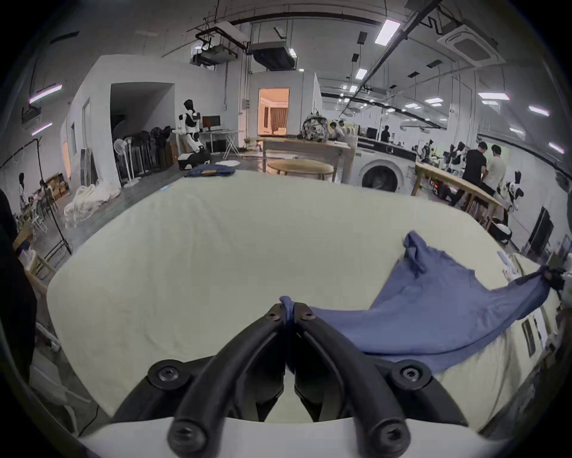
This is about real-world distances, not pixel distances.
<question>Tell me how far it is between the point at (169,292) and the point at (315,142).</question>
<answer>156.8 cm</answer>
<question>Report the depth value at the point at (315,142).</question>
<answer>142.5 cm</answer>
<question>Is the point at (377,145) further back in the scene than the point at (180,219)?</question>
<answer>yes</answer>
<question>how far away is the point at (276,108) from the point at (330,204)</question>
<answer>680.2 cm</answer>
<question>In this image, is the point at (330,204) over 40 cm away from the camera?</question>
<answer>yes</answer>
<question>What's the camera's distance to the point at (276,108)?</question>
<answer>557.4 cm</answer>
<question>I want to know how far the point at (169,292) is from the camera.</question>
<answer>26.9 cm</answer>
